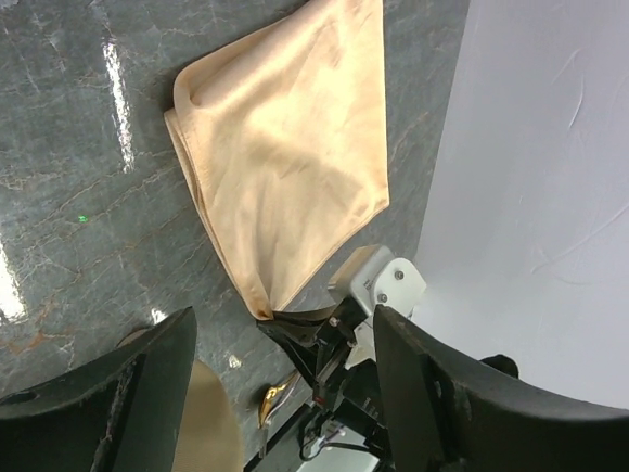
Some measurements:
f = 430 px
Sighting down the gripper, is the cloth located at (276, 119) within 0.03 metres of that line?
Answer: No.
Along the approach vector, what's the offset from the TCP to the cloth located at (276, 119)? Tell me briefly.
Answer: 0.201 metres forward.
